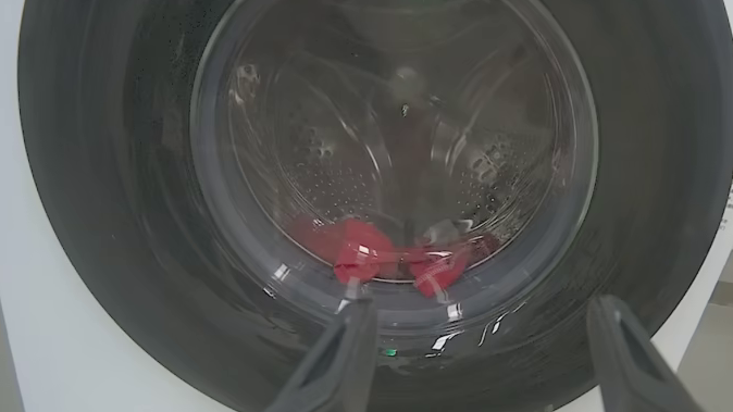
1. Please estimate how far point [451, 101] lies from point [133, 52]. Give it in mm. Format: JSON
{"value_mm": 229}
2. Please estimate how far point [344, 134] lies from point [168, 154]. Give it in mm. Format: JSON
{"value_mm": 141}
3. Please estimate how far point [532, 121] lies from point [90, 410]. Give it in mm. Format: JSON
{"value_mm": 476}
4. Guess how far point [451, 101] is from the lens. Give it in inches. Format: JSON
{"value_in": 17.9}
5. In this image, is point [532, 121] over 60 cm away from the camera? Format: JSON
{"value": false}
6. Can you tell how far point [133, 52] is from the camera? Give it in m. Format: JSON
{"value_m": 0.390}
